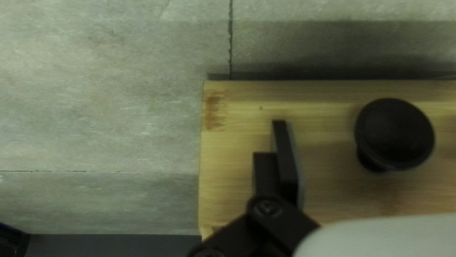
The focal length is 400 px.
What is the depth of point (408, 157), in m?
0.158
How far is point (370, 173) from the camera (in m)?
0.166
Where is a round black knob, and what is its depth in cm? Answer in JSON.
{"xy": [393, 133], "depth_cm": 16.3}
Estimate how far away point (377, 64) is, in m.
0.195
